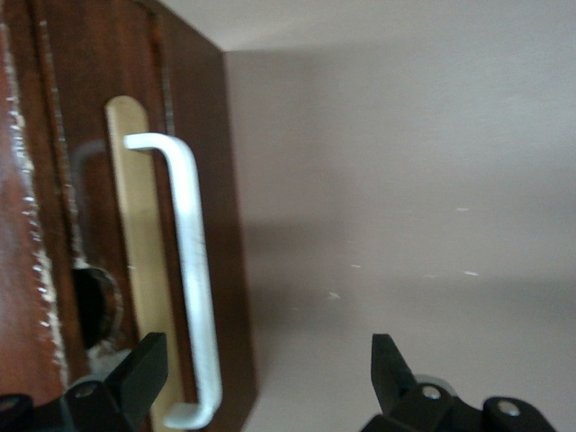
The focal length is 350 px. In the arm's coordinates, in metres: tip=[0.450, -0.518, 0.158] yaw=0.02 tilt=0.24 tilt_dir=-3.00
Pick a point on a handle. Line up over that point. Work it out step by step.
Handle: pixel (191, 269)
Where the gripper would land: (323, 264)
Error right in the image ≈ -0.047 m
Error up in the image ≈ 0.034 m
Image right, in the arm's axes = (cos(yaw), sin(yaw)) = (cos(0.02), sin(0.02)) = (1.000, 0.020)
Image up, in the arm's axes = (-sin(yaw), cos(yaw)) = (-0.020, 1.000)
Move = error right × image right + error up × image up = -0.047 × (1.000, 0.020) + 0.034 × (-0.020, 1.000) = (-0.048, 0.033) m
New position = tip + move = (0.450, -0.518) + (-0.048, 0.033) = (0.402, -0.485) m
Length of the move = √((-0.048)² + 0.033²) = 0.058 m
Lined up before moving (within 0.02 m)? 0.058 ≥ 0.02, so no
